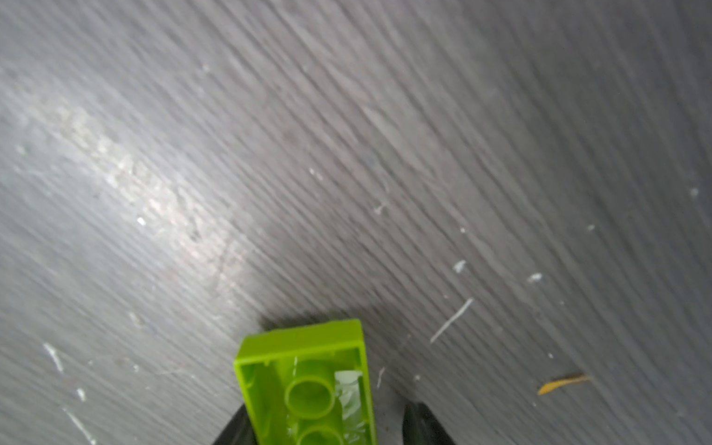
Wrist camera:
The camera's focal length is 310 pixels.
(1) What's the range from the camera to the spot at (465,215) (inches)?
Solution: I'd estimate 3.2 inches.
(2) what depth is the spot at (107,46) at
[inches]
Solution: Its depth is about 2.6 inches.
(3) Which one is more distant from the lens: the spot at (22,181) or the spot at (677,393)?
Solution: The spot at (677,393), by depth.
